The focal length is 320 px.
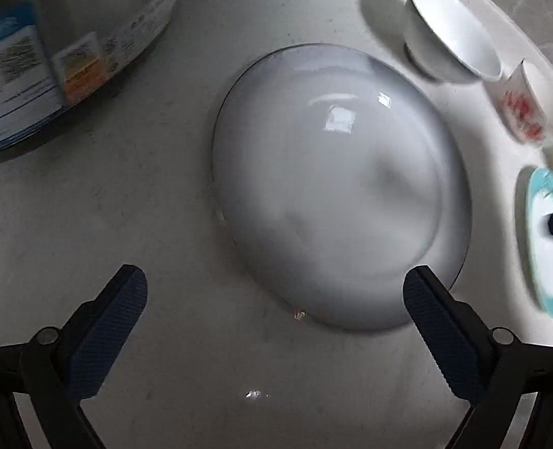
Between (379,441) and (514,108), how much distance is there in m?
0.38

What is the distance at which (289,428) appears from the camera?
14.0 cm

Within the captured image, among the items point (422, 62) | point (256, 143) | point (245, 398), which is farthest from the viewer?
point (422, 62)

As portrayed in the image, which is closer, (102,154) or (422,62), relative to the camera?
(102,154)

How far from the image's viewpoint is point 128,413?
116mm

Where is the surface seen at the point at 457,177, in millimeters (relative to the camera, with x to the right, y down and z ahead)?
(149, -34, 227)

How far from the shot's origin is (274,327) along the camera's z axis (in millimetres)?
151

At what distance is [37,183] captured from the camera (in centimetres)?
12.2

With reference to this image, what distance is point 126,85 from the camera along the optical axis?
14.9 centimetres

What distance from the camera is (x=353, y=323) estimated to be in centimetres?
16.6

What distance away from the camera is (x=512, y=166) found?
27.4cm

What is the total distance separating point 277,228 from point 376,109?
0.394 feet

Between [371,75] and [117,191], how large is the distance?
0.20 metres

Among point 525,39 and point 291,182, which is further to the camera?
point 525,39

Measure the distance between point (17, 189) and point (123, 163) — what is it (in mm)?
61

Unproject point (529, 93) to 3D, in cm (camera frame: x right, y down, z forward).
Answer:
(30.5, -14.2, 26.1)

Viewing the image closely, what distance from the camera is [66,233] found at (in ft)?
0.41

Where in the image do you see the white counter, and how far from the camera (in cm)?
(182, 363), 13.2 cm

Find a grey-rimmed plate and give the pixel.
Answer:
(336, 188)
